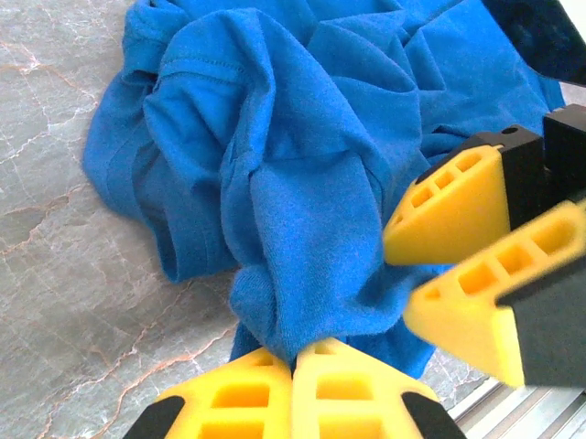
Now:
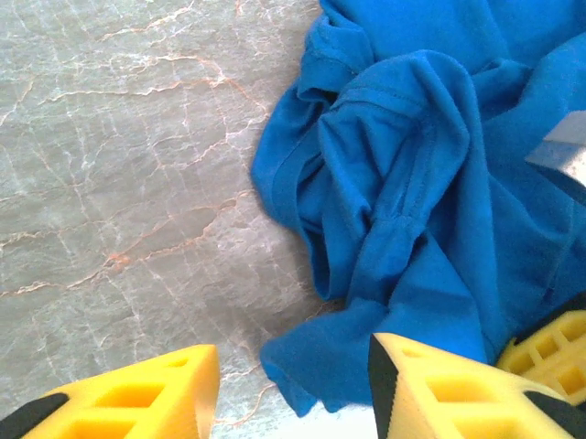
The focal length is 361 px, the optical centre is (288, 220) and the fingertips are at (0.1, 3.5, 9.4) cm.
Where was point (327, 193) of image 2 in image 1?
[166, 176]
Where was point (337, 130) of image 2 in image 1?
[163, 108]
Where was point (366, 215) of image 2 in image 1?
[212, 185]
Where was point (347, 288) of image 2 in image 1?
[199, 264]
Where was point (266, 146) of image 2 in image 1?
[98, 136]
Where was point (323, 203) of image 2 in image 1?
[162, 187]
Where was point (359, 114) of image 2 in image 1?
[180, 86]
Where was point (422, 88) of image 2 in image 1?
[234, 43]
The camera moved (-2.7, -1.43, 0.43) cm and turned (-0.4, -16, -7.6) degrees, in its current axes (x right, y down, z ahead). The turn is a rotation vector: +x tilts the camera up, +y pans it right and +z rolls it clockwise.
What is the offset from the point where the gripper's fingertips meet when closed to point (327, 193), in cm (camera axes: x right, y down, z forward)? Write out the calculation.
In image 1: (166, 176)
Lens distortion: small
Without the rotation = (166, 176) rotated by (0.4, 16, 7.6) degrees = (277, 167)
Parallax in x = 277 - 327 = -50 px
Pixels from centre = 277 - 288 = -11 px
Depth = (focal length * move right - pixels from centre * move ahead) / parallax = (361 * (-2.7) - (-11) * 0.43) / (-50) = (-974.7 - (-4.73)) / (-50) = -969.97 / (-50) = 19.4 cm
Right of the camera = (x - centre x) * depth / focal length = (327 - 288) * 19.4 / 361 = 2.1 cm
Down from the camera = (y - centre y) * depth / focal length = (193 - 220) * 19.4 / 361 = -1.5 cm
From the fingertips = (right, down, depth) - fingertips = (2.1, -1.5, 19.4) - (0.1, 3.5, 9.4) = (2.0, -5.0, 10.0) cm
If I closed now, would that point be between the fingertips? no
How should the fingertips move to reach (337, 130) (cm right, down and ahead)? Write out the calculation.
In image 1: (163, 108)
Lens distortion: small
Without the rotation = (163, 108) rotated by (0.4, 16, 7.6) degrees = (283, 102)
Parallax in x = 283 - 337 = -54 px
Pixels from centre = 283 - 288 = -5 px
Depth = (focal length * move right - pixels from centre * move ahead) / parallax = (361 * (-2.7) - (-5) * 0.43) / (-54) = (-974.7 - (-2.15)) / (-54) = -972.55 / (-54) = 18.0 cm
Right of the camera = (x - centre x) * depth / focal length = (337 - 288) * 18.0 / 361 = 2.4 cm
Down from the camera = (y - centre y) * depth / focal length = (130 - 220) * 18.0 / 361 = -4.5 cm
From the fingertips = (right, down, depth) - fingertips = (2.4, -4.5, 18.0) - (0.1, 3.5, 9.4) = (2.3, -8.0, 8.6) cm
If I closed now, would that point be between the fingertips? no
